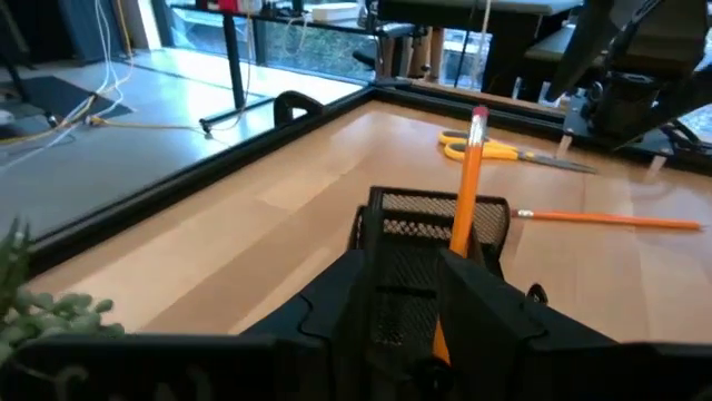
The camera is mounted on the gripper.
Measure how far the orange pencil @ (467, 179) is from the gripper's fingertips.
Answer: 73 mm
